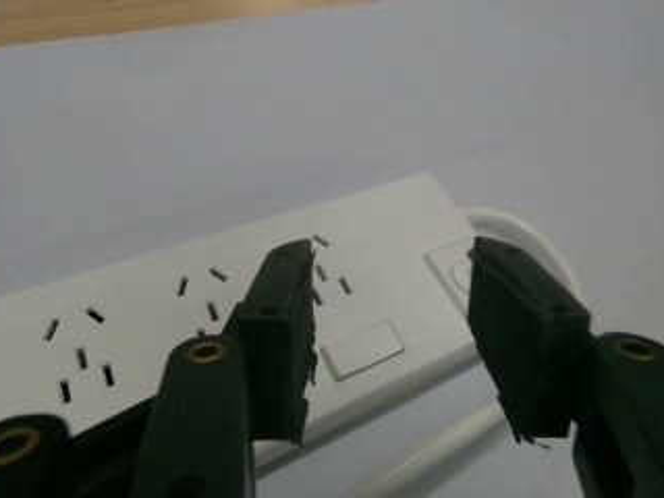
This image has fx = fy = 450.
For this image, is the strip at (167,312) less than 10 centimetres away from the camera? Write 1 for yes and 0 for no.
0
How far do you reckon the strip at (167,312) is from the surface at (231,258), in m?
About 0.032 metres, straight-line.
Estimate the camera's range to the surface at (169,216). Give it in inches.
8.6 inches from the camera.
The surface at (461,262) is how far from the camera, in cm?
It's about 19.1 centimetres away.
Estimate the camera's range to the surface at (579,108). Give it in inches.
Looks like 12.5 inches.
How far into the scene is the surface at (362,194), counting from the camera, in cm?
Looks like 21.0 centimetres.
